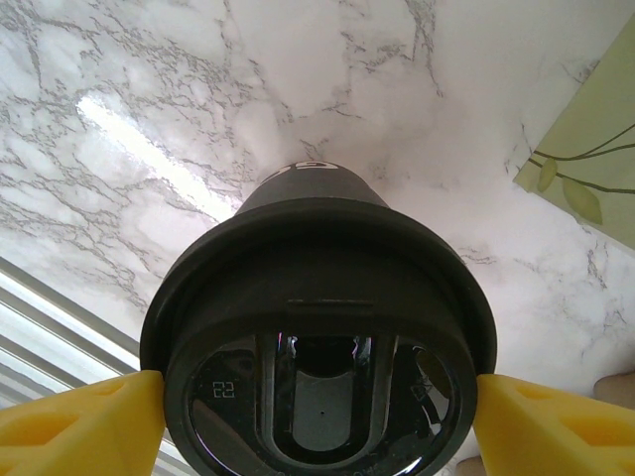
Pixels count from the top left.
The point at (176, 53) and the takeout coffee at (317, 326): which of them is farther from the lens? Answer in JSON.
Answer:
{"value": "point at (176, 53)"}
